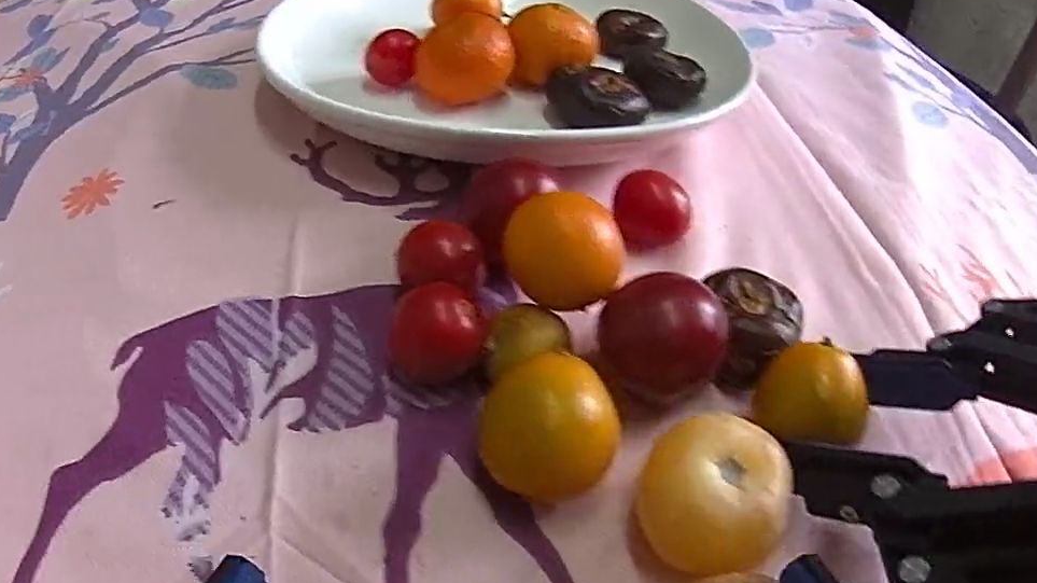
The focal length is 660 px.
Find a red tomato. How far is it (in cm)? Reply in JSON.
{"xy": [652, 207], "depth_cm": 23.7}
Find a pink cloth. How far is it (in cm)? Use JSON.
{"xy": [84, 250], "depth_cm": 22.7}
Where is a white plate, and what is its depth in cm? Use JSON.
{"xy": [317, 31], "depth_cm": 31.5}
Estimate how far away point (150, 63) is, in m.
0.325
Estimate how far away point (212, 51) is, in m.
0.335
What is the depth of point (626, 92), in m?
0.271
